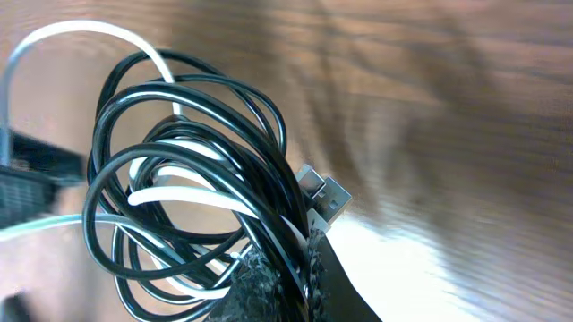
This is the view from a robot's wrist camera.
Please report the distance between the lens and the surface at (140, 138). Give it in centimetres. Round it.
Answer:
Around 29 cm.
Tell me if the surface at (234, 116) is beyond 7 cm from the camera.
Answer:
yep
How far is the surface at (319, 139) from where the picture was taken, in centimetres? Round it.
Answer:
That's 18 cm.
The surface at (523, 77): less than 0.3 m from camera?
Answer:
yep
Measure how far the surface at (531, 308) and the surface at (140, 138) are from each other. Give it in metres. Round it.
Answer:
0.31 m or so.
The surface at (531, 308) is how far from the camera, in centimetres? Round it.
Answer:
It's about 12 cm away.
